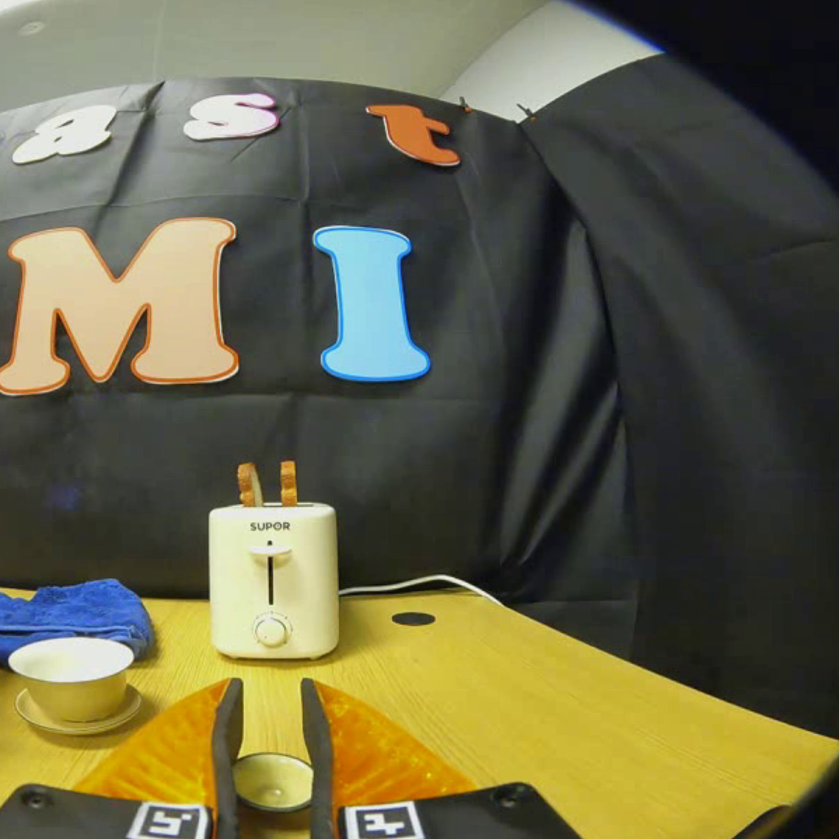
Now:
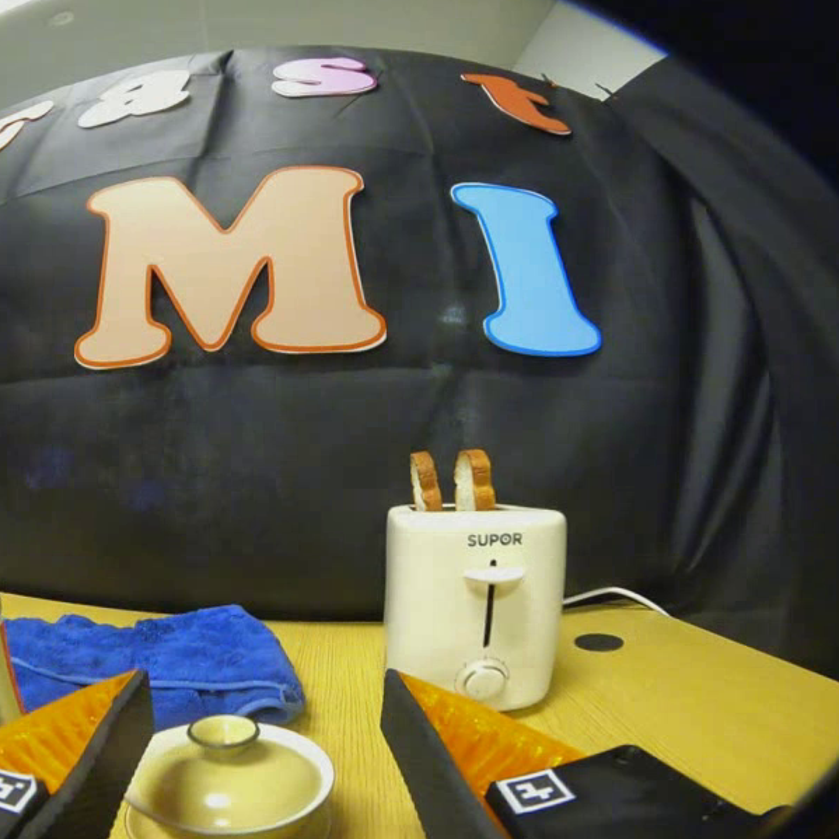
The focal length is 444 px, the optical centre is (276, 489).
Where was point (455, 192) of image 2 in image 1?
[318, 236]
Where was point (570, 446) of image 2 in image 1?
[392, 457]
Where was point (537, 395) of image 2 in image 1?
[365, 415]
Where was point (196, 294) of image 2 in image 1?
[90, 334]
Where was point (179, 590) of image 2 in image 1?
[77, 573]
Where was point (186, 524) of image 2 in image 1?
[81, 519]
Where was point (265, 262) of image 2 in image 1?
[145, 308]
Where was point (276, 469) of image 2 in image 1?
[148, 476]
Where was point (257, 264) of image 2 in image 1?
[139, 309]
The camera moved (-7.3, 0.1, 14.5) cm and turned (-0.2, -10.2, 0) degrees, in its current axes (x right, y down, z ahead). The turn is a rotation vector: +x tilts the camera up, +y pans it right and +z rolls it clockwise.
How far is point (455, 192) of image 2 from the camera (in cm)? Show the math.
Same point in image 1: (318, 236)
Lens distortion: too large to triangulate
Depth ≈ 45.7 cm
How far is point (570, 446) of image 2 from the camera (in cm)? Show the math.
Same point in image 1: (392, 457)
Lens distortion: too large to triangulate
Depth ≈ 45.2 cm
